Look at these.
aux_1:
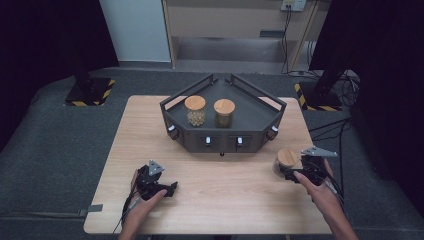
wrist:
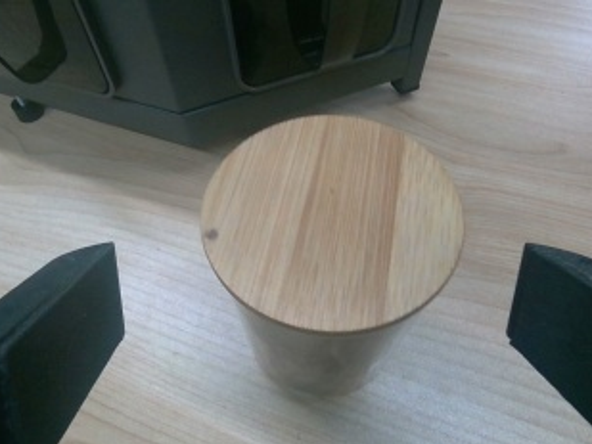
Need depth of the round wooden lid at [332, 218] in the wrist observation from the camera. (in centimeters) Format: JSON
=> {"answer_cm": 10}
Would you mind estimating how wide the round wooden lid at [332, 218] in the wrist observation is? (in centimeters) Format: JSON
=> {"answer_cm": 6}
